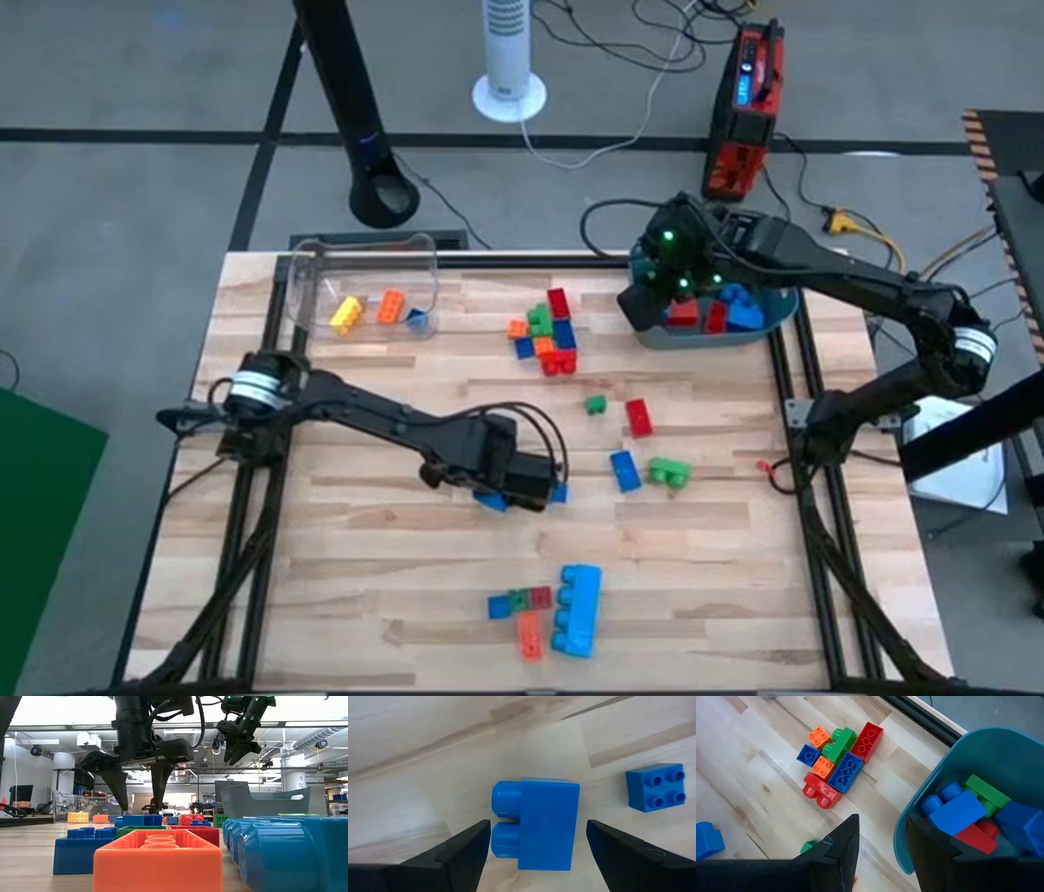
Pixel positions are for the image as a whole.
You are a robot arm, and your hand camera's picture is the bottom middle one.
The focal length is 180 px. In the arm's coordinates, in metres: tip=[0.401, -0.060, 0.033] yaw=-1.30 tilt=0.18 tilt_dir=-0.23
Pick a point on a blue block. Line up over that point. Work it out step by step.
Blue block: at (548, 824)
Spot straight below the gripper: (537, 822)
Offset right in the picture ≈ 0.008 m
Offset up in the picture ≈ -0.001 m
Picture right, in the arm's axes = (cos(yaw), sin(yaw)) = (cos(-1.30), sin(-1.30)) = (0.267, -0.964)
Picture up, in the arm's axes = (-sin(yaw), cos(yaw)) = (0.964, 0.267)
Move = offset right × picture right + offset up × picture up = 0.008 × (0.267, -0.964) + (-0.001) × (0.964, 0.267) = (0.001, -0.008) m
Goal = tip + move = (0.401, -0.060) + (0.001, -0.008) = (0.402, -0.068) m
Length of the move = √(0.001² + (-0.008)²) = 0.008 m
Lined up before the move (within 0.02 m)? 0.008 < 0.02, so yes
